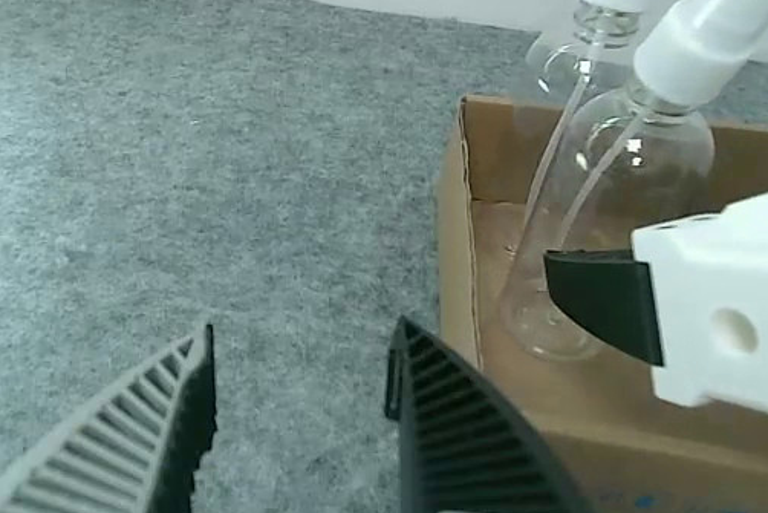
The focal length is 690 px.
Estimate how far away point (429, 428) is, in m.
0.097
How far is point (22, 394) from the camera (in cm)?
23.6
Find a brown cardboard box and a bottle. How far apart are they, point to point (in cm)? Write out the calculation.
Brown cardboard box: pixel (678, 478), depth ~ 17.3 cm
Bottle: pixel (631, 164), depth ~ 19.8 cm
Gap across the image ~ 8.1 cm
Depth gap = 19.8 - 17.3 = 2.5 cm
Distance = sqrt(gap across the image**2 + depth gap**2) = sqrt(8.1**2 + 2.5**2) = 8.5 cm
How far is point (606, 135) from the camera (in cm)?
19.9
